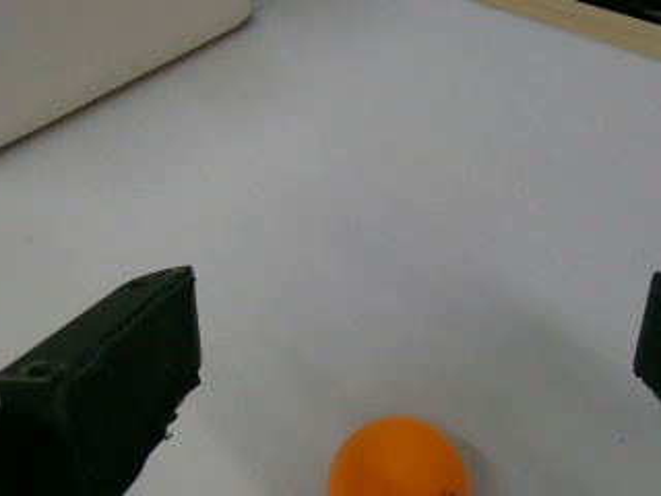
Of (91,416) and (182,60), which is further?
(182,60)

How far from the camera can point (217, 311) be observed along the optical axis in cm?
18.8

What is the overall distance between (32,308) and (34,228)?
4.8cm

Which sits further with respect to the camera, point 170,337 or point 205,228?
point 205,228

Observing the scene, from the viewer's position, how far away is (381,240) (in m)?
0.199

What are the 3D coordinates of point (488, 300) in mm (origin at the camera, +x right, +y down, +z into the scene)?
(64, 21, 175)

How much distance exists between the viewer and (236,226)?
0.214m

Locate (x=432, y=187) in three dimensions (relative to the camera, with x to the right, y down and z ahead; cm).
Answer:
(5.0, -3.0, 21.5)

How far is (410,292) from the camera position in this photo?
18.2 centimetres

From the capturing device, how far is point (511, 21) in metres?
0.299

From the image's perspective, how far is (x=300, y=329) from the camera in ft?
0.585

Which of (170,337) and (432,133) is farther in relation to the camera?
(432,133)

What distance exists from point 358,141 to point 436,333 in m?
0.118

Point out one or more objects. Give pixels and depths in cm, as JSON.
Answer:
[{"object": "orange ball", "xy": [397, 459], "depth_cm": 11.5}]

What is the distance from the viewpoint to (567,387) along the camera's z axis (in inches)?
5.95

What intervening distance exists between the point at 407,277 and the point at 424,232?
2.5cm

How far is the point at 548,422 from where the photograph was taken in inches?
5.73

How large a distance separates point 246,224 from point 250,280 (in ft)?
0.104
